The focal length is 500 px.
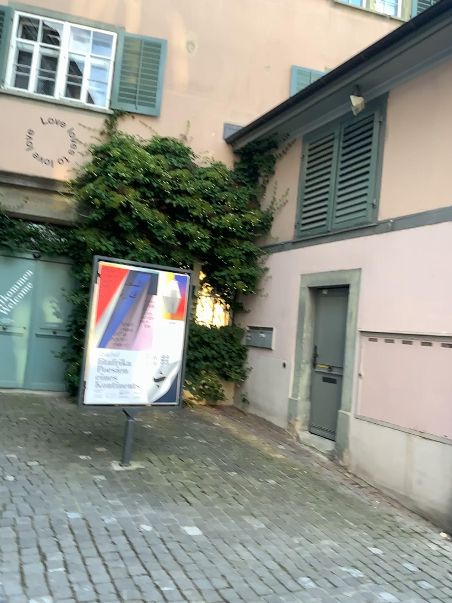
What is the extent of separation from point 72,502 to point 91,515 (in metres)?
0.26

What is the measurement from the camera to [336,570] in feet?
10.8

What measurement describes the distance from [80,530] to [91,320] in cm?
189

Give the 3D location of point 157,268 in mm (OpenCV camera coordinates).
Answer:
(-671, -263, 4988)

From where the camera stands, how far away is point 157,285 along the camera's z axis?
16.3 ft

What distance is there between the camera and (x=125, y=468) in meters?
4.42

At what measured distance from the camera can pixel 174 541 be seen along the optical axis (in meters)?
3.27

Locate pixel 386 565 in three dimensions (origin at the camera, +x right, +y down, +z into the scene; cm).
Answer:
(112, 189, 350)

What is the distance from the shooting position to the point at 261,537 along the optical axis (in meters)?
3.59

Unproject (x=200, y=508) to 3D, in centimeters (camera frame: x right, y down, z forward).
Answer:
(-19, 165, 387)

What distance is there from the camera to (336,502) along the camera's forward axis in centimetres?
455

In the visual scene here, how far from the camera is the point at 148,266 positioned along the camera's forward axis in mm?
4977

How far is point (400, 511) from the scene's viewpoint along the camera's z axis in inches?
182

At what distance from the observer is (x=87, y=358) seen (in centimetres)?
459

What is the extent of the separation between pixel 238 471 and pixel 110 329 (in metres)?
1.85
